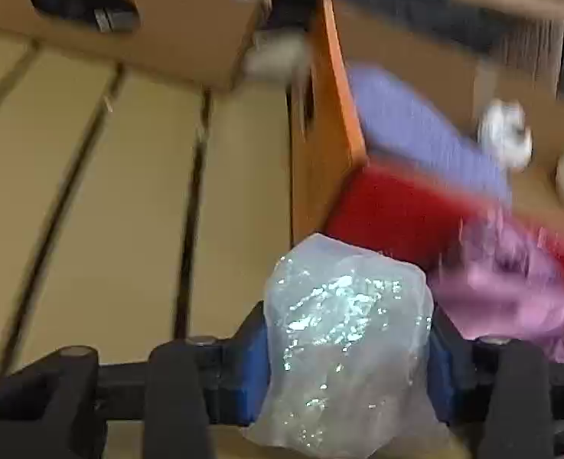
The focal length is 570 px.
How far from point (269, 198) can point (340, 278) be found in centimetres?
15.2

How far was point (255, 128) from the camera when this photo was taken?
13.60 inches

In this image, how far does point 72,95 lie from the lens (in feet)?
0.980

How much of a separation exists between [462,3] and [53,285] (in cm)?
40.8

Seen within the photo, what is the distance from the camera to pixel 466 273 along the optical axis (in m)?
0.200

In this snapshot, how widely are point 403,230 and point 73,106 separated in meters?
0.187

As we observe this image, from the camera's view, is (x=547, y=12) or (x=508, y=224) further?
(x=547, y=12)

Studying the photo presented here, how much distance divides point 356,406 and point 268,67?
322 mm

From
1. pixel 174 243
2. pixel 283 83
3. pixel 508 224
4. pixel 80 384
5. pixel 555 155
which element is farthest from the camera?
pixel 555 155

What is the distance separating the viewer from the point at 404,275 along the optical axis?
0.474 ft

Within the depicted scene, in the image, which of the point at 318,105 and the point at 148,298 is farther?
the point at 318,105

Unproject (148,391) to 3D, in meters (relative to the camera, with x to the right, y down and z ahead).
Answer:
(-0.022, 0.026, 0.089)

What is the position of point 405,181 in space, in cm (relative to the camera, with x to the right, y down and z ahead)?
(4.7, -1.8, 21.3)

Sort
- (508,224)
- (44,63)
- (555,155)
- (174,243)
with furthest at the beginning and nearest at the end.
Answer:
(555,155), (44,63), (174,243), (508,224)

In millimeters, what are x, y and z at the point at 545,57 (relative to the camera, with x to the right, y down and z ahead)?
(297, -194, 579)

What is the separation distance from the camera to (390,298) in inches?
5.53

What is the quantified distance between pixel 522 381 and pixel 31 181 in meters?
0.219

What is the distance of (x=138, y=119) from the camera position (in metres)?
0.305

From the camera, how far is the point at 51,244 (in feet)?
0.722

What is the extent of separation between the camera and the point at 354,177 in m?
0.214

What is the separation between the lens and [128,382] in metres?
0.100

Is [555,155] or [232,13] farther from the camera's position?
[555,155]

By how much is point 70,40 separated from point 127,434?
0.869ft
